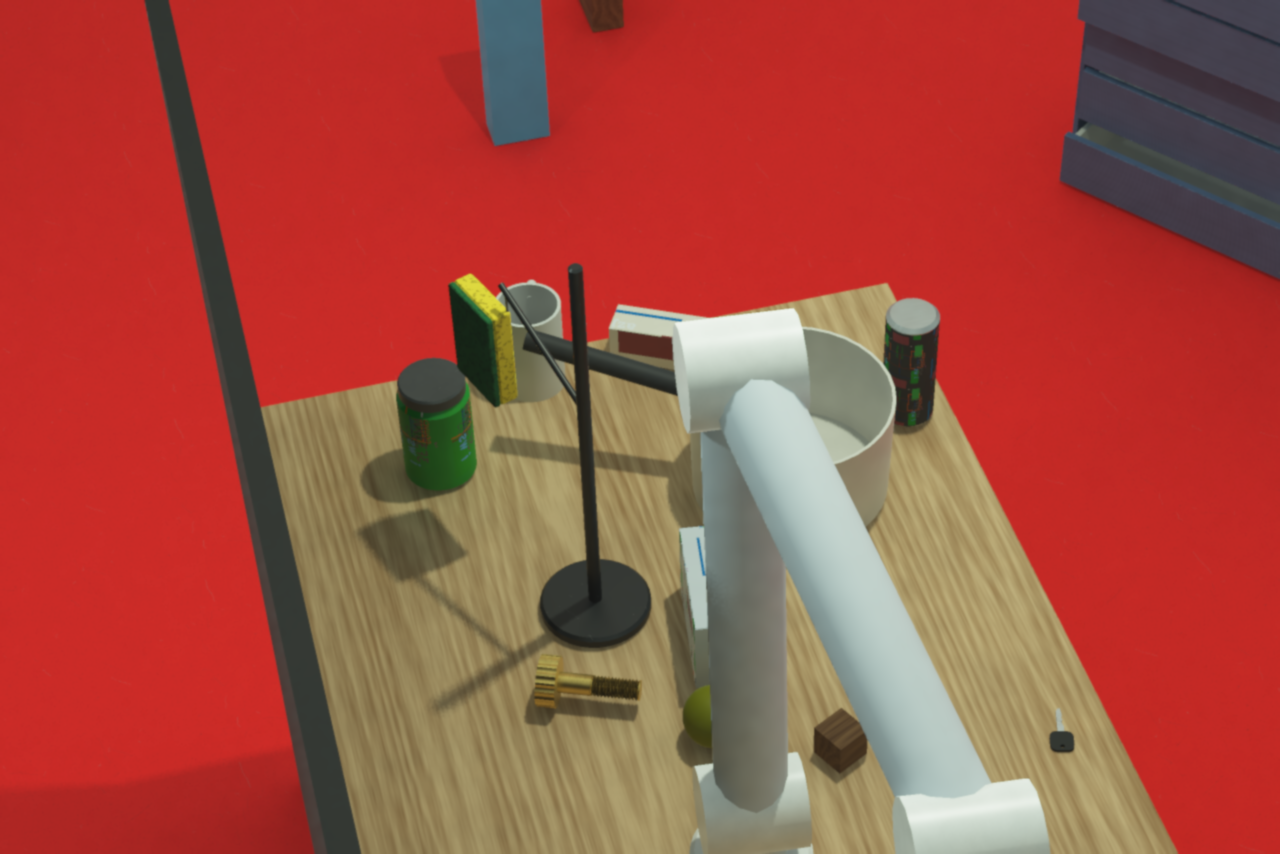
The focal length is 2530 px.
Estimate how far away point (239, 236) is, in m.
3.783
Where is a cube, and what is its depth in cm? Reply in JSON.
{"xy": [840, 740], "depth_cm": 223.6}
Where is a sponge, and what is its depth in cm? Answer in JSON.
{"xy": [483, 340], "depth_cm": 228.8}
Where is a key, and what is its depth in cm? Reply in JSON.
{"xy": [1061, 737], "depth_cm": 227.0}
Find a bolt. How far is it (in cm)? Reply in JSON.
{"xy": [577, 684], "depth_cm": 229.4}
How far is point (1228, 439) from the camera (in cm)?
341.9
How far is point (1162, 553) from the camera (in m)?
3.274
